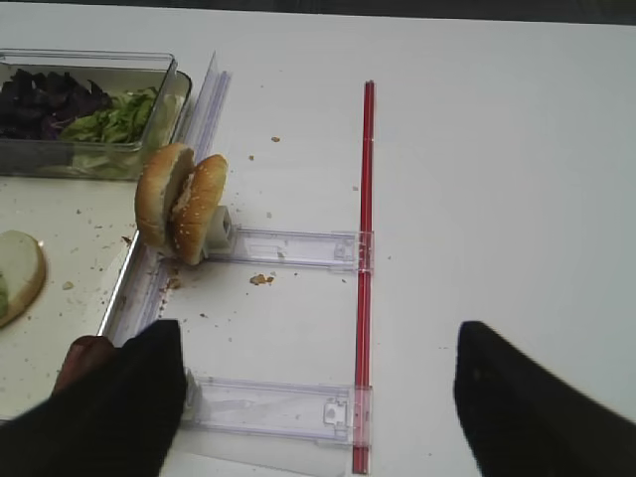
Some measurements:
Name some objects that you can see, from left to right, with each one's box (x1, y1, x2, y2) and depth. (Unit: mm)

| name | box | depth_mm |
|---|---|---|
| bread bun | [0, 231, 46, 327] | 387 |
| clear plastic container | [0, 50, 191, 180] | 500 |
| purple leafy vegetable | [0, 69, 112, 140] | 486 |
| green lettuce | [0, 271, 9, 318] | 365 |
| green lettuce | [40, 94, 184, 180] | 444 |
| green lettuce | [60, 87, 157, 144] | 464 |
| bread bun | [135, 143, 195, 255] | 338 |
| bread bun | [172, 155, 228, 265] | 340 |
| clear plastic rail | [182, 374, 372, 446] | 330 |
| clear plastic rail | [184, 53, 231, 164] | 498 |
| clear plastic rail | [207, 227, 373, 272] | 409 |
| red strip | [353, 81, 375, 474] | 345 |

